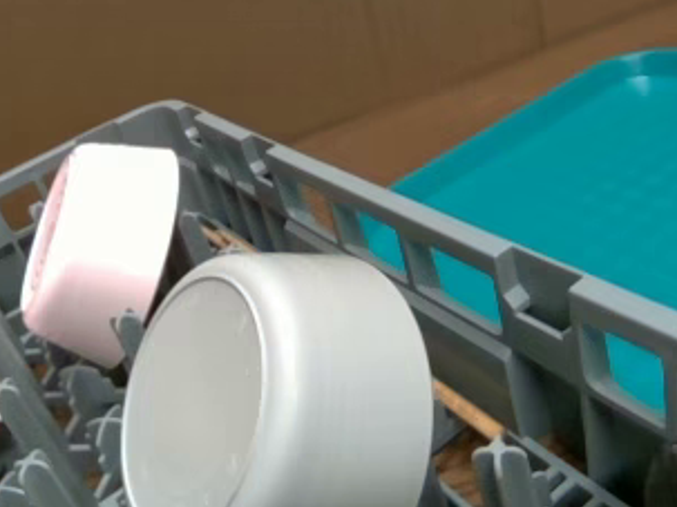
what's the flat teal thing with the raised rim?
a plastic tray
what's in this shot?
A grey plastic dish rack holds a white round dish and a pale pink one, with a teal tray behind it on a brown surface.
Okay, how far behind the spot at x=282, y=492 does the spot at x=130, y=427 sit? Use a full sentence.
Measured from the camera, the spot at x=130, y=427 sits behind the spot at x=282, y=492 by 59 mm.
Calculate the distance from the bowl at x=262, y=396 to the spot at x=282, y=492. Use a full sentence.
In the real scene, the bowl at x=262, y=396 and the spot at x=282, y=492 are separated by 25 mm, point to point.
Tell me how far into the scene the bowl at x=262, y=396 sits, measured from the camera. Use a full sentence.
The z-distance from the camera to the bowl at x=262, y=396 is 197 mm.
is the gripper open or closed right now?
can't tell, gripper isn't clearly in view
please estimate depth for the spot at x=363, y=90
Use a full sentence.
From the viewpoint of this photo, the spot at x=363, y=90 is 598 mm away.
